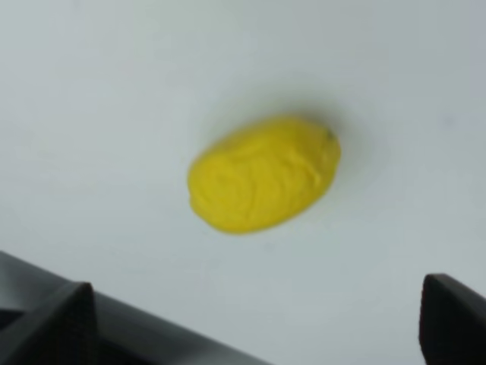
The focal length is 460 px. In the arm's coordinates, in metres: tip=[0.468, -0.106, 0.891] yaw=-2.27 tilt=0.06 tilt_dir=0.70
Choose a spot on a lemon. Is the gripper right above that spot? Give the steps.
Lemon: at (263, 175)
Spot straight below the gripper: (263, 170)
Gap right in the image ≈ 0.000 m
Gap up in the image ≈ -0.001 m
Image right, in the arm's axes = (cos(yaw), sin(yaw)) = (cos(-2.27), sin(-2.27)) = (-0.644, -0.765)
Image up, in the arm's axes = (-sin(yaw), cos(yaw)) = (0.765, -0.644)
Move = gap right · image right + gap up · image up = 0.000 · (-0.644, -0.765) + (-0.001) · (0.765, -0.644) = (-0.001, 0.001) m
New position = tip + move = (0.468, -0.106) + (-0.001, 0.001) = (0.467, -0.105) m
Distance to move = √((-0.001)² + 0.001²) = 0.001 m
Lined up (within 0.02 m)? 0.001 < 0.02, so yes
